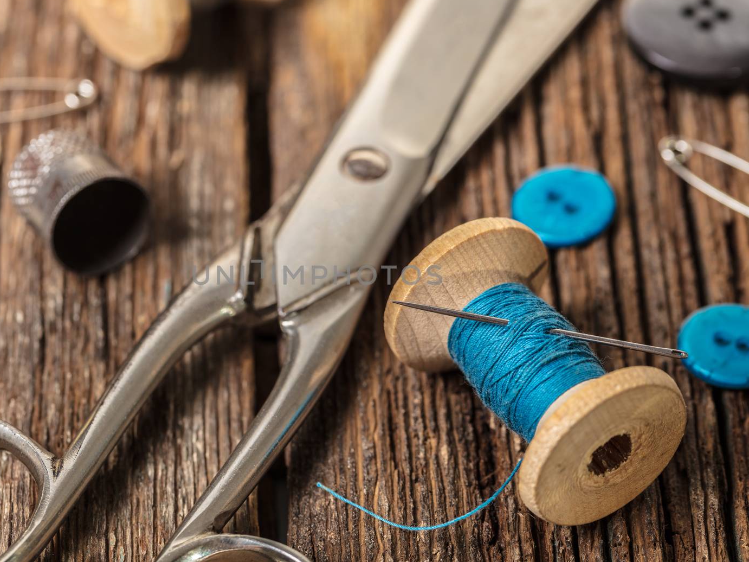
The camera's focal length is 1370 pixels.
* **breadth of the wooden spool of blue thread at <575, 424>:** 1.9 centimetres
* **the blue button at <565, 204> width across:** 1.4 centimetres
* **straight-line distance the blue button at <565, 204> to the silver thimble at <79, 201>:** 6.6 centimetres
* **max dimension of the silver thimble at <79, 201>:** 2.0 centimetres
* **true length of the wooden spool of blue thread at <575, 424>:** 3.6 centimetres
* **closest between the blue button at <565, 204> and the wooden spool of blue thread at <575, 424>:** the wooden spool of blue thread
